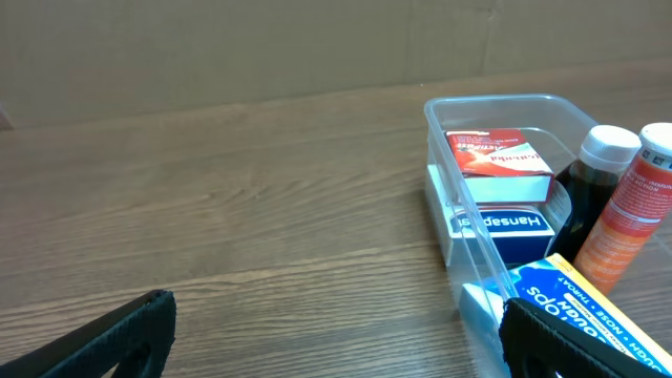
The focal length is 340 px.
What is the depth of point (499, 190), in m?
0.272
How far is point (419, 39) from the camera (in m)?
0.575
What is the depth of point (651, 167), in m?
0.187
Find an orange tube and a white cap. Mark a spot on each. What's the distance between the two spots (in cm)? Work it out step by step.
Orange tube: at (635, 210), depth ~ 20.2 cm
White cap: at (612, 145), depth ~ 22.3 cm
Gap in the image plane ~ 4.2 cm
Depth gap = 22.3 - 20.2 = 2.1 cm
Total distance = sqrt(gap in the image plane**2 + depth gap**2) = sqrt(4.2**2 + 2.1**2) = 4.7 cm
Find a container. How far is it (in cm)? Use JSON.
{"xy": [553, 125], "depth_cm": 32.0}
